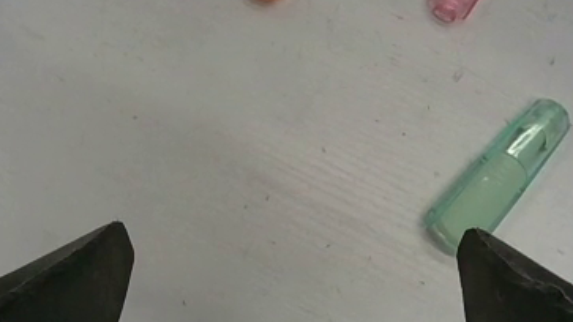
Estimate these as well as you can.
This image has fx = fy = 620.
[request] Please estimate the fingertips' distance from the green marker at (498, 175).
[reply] The fingertips are 152 mm from the green marker at (498, 175).
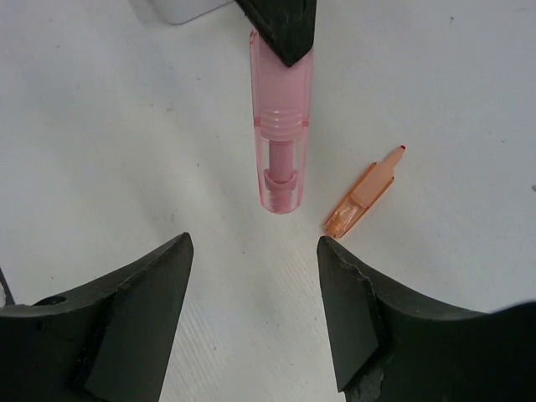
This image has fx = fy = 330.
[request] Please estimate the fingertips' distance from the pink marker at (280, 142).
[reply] The fingertips are 46 mm from the pink marker at (280, 142).
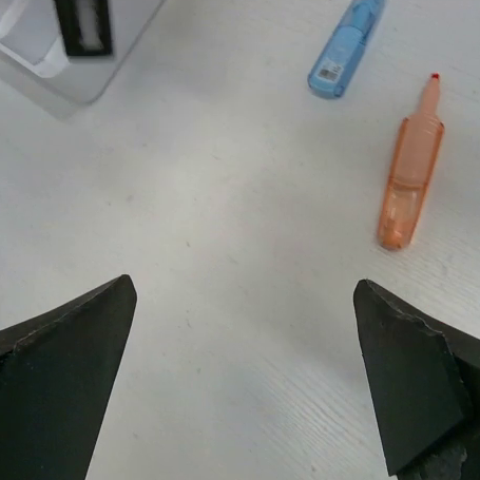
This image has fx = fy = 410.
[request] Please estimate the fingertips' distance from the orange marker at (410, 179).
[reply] The fingertips are 153 mm from the orange marker at (410, 179).
